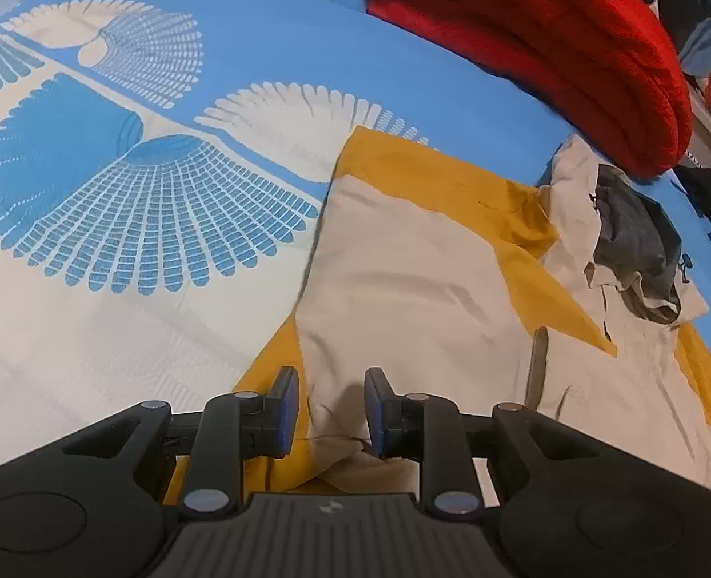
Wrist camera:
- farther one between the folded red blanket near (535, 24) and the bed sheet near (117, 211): The folded red blanket.
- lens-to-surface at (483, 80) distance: 55 cm.
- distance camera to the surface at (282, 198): 31 cm.
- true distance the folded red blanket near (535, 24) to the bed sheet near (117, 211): 59 cm.
